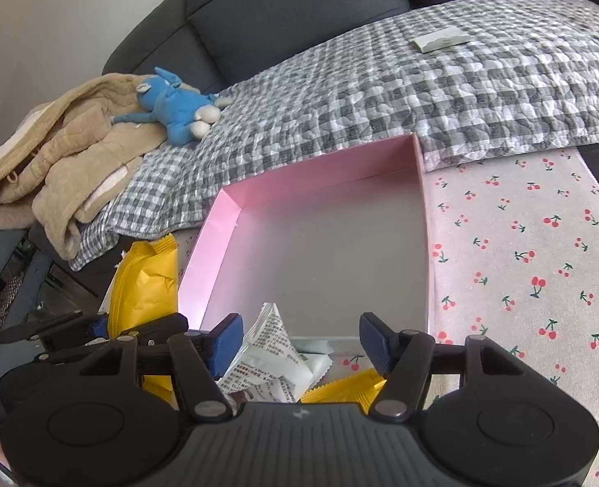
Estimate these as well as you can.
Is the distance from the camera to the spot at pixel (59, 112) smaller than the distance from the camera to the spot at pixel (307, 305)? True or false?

false

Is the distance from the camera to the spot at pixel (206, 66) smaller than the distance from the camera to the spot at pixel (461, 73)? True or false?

false

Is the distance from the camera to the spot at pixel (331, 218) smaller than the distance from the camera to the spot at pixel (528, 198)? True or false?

false

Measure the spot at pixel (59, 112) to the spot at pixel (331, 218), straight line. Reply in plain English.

Somewhere around 95.1 centimeters.

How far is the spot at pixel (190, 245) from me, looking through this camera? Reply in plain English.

Approximately 46.3 centimeters.

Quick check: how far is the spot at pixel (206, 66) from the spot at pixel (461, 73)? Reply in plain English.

Roughly 77.2 centimeters in a straight line.

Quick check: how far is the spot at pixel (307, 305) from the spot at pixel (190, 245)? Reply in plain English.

I'd say 26.6 centimeters.

